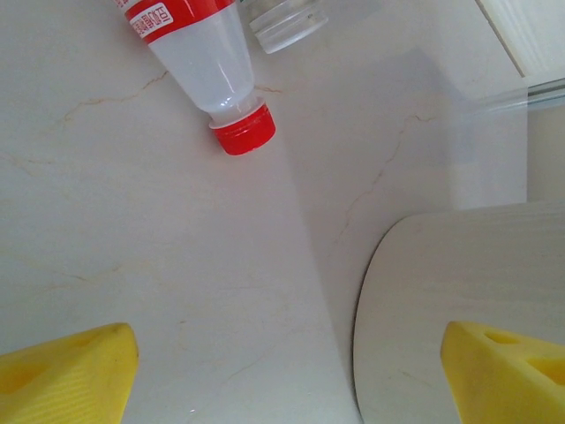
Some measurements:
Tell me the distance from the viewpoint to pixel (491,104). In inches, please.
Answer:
The depth is 20.4 inches.
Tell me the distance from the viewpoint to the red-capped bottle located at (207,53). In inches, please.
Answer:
The depth is 5.7 inches.
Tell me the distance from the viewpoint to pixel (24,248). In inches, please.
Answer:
The depth is 5.0 inches.
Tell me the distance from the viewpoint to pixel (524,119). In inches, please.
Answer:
The depth is 25.8 inches.
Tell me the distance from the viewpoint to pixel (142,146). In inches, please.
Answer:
The depth is 6.3 inches.
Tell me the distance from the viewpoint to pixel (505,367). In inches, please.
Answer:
The depth is 2.7 inches.
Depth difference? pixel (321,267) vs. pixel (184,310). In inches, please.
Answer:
2.8 inches.
